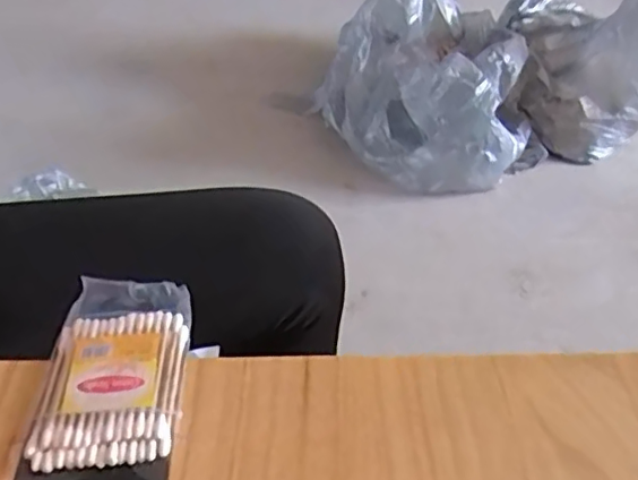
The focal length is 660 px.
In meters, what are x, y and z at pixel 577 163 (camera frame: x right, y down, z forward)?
(0.563, -0.166, 1.405)

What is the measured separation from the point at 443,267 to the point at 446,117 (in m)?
0.284

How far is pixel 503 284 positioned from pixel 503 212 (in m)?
0.203

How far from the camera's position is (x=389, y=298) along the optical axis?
3.681 feet

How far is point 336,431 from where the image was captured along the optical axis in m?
0.306

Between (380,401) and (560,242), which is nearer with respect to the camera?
(380,401)

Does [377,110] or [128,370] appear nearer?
[128,370]

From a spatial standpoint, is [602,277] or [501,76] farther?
[501,76]

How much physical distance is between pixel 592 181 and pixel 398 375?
3.910 ft

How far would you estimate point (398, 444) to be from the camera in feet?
0.991

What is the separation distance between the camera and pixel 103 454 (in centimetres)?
28.7

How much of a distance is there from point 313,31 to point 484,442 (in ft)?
6.932

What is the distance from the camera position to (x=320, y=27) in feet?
7.409

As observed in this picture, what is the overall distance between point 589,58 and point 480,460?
4.409ft

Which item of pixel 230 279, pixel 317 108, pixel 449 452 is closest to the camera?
pixel 449 452

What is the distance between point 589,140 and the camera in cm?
139.7

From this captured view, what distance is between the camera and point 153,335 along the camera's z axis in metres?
0.333

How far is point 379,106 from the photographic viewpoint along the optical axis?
1.345 metres

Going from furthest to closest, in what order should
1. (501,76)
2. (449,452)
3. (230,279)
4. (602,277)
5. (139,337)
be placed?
(501,76) > (602,277) > (230,279) > (139,337) > (449,452)

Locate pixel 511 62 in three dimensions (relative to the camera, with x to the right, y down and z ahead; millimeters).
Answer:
(399, -367, 1344)

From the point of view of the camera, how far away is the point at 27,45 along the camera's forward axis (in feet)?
6.900

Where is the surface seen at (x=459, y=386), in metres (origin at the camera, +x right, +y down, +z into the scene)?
(0.070, 0.073, 0.324)

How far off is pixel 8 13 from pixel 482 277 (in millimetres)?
1756
